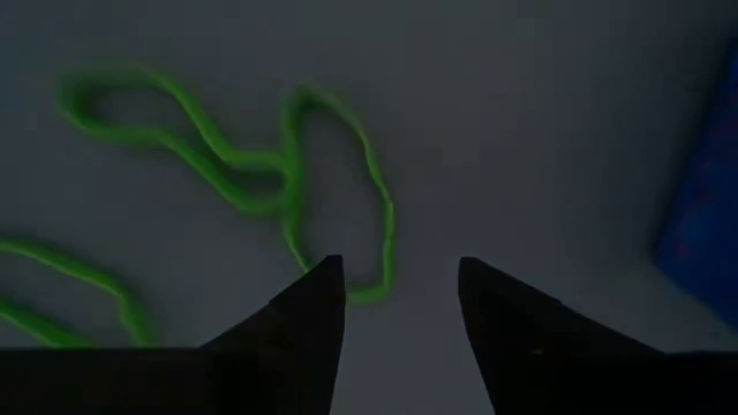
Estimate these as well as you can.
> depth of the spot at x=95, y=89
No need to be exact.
~115 mm
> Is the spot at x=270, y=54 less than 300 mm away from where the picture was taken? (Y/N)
Y
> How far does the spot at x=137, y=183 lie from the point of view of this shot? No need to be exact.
~122 mm
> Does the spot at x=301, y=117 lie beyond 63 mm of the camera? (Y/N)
Y
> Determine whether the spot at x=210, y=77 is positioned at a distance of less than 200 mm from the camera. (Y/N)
Y
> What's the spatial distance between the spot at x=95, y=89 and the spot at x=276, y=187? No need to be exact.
~63 mm
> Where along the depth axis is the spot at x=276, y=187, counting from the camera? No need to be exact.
~126 mm
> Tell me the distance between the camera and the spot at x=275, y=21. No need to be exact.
~115 mm
